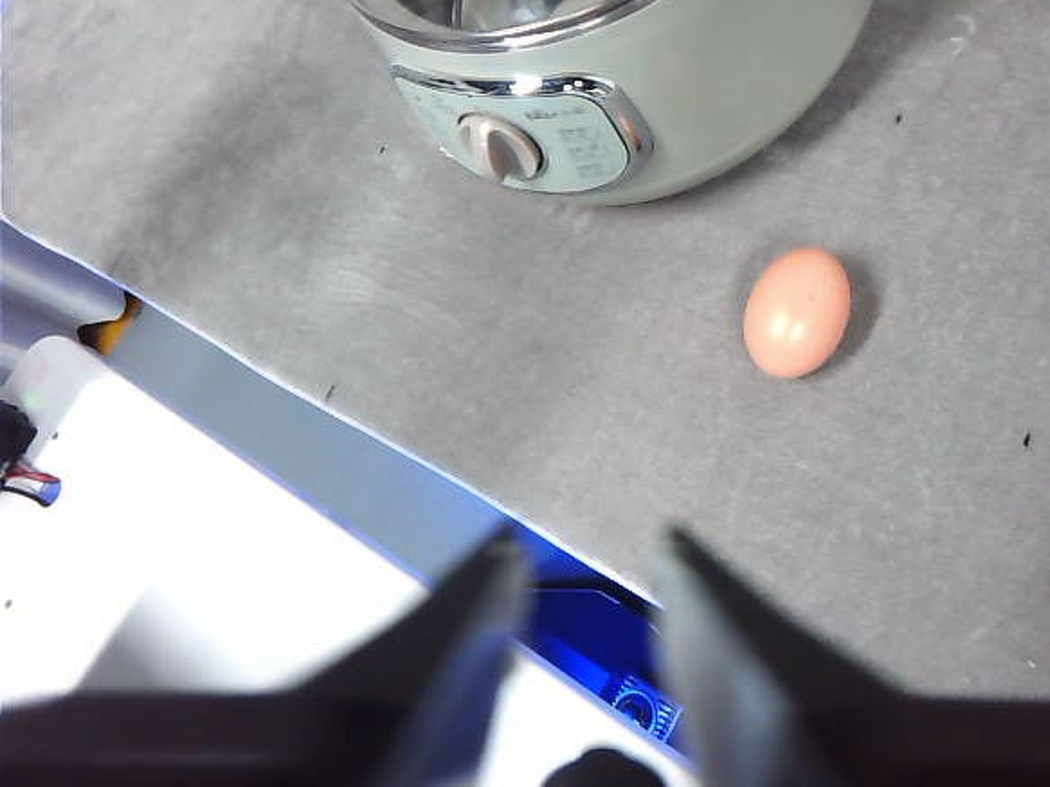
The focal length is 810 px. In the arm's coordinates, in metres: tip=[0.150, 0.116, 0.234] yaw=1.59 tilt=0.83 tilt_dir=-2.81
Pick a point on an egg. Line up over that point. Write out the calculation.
Egg: at (798, 307)
Spot straight below the gripper: (761, 654)
Offset right in the image ≈ 0.031 m
Offset up in the image ≈ 0.134 m
Image right, in the arm's axes = (cos(yaw), sin(yaw)) = (cos(1.59), sin(1.59)) = (-0.019, 1.000)
Image up, in the arm's axes = (-sin(yaw), cos(yaw)) = (-1.000, -0.019)
Move = offset right × image right + offset up × image up = 0.031 × (-0.019, 1.000) + 0.134 × (-1.000, -0.019) = (-0.135, 0.028) m
Target = tip + move = (0.150, 0.116) + (-0.135, 0.028) = (0.015, 0.144) m
Distance to move = √((-0.135)² + 0.028²) = 0.138 m
Lined up before moving (within 0.02 m)? 0.138 ≥ 0.02, so no
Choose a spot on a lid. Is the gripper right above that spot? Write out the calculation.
Lid: at (458, 0)
Spot straight below the gripper: (761, 654)
Offset right in the image ≈ -0.135 m
Offset up in the image ≈ 0.347 m
Image right, in the arm's axes = (cos(yaw), sin(yaw)) = (cos(1.59), sin(1.59)) = (-0.019, 1.000)
Image up, in the arm's axes = (-sin(yaw), cos(yaw)) = (-1.000, -0.019)
Move = offset right × image right + offset up × image up = -0.135 × (-0.019, 1.000) + 0.347 × (-1.000, -0.019) = (-0.344, -0.142) m
Target = tip + move = (0.150, 0.116) + (-0.344, -0.142) = (-0.194, -0.026) m
Distance to move = √((-0.344)² + (-0.142)²) = 0.372 m
Lined up (within 0.02 m)? 0.372 ≥ 0.02, so no
